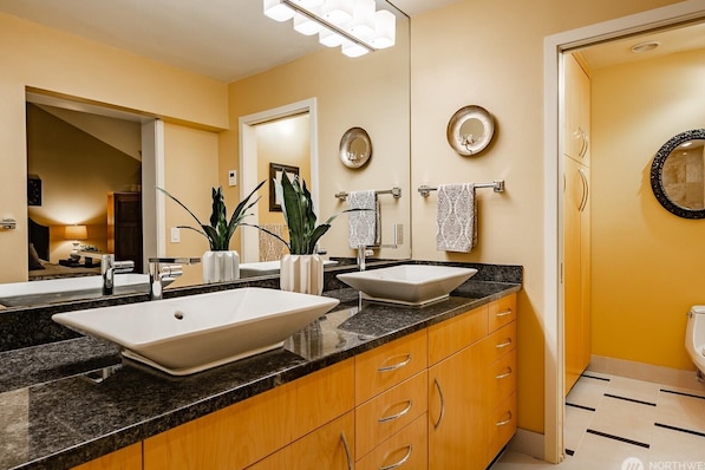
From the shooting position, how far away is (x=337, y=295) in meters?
1.93

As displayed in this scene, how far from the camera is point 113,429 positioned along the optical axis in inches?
25.3

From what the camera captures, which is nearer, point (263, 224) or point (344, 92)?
point (263, 224)

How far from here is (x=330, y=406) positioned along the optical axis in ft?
3.35

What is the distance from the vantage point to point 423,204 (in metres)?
2.50

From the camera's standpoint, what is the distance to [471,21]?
227 cm

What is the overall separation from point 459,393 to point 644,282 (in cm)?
228

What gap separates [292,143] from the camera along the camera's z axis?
1.89 m

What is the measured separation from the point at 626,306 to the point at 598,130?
4.36 feet

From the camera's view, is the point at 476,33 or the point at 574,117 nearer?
the point at 476,33

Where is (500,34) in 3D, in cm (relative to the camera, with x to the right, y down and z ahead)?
(75, -102, 218)

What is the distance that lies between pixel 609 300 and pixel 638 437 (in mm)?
1198

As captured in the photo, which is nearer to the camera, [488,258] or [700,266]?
[488,258]

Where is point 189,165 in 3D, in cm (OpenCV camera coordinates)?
(-55, -24, 146)

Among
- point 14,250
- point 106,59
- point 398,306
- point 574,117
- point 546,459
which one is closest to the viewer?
point 14,250

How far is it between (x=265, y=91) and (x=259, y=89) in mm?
33

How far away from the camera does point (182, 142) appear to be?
145 cm

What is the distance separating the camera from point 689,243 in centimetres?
292

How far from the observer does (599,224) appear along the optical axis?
3.26m

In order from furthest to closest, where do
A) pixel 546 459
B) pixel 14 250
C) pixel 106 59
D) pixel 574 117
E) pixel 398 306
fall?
pixel 574 117, pixel 546 459, pixel 398 306, pixel 106 59, pixel 14 250

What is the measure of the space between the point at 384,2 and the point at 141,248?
1840mm

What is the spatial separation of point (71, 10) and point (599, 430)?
297cm

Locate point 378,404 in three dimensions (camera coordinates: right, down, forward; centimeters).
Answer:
(7, 46, 118)
